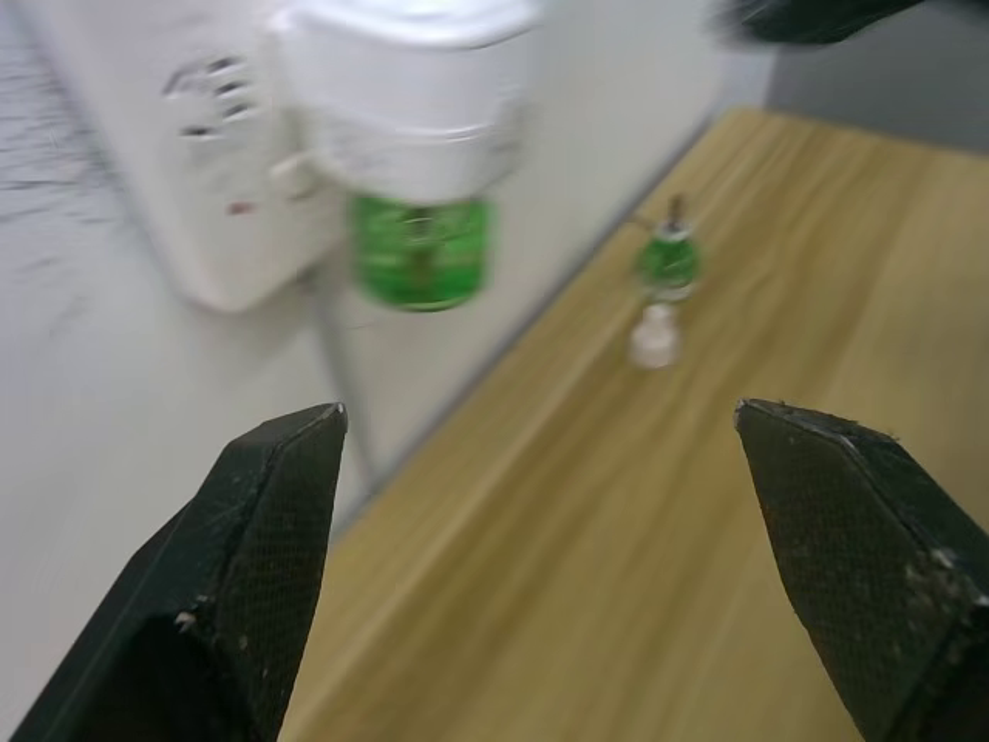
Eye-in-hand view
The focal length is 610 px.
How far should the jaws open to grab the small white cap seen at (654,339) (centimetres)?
3.2 centimetres.
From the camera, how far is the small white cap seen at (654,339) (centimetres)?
42.4 centimetres.
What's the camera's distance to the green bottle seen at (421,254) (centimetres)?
18.4 centimetres.
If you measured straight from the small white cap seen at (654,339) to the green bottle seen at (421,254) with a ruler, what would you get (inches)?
10.8 inches.
